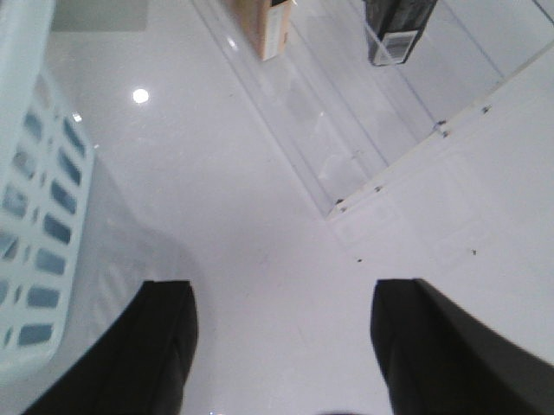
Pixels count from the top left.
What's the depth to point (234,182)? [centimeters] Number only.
33.3
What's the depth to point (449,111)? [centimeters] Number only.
36.4
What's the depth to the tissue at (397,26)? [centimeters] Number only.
24.4
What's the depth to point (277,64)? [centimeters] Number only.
36.6
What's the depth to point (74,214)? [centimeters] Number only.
27.8
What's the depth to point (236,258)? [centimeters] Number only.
31.6
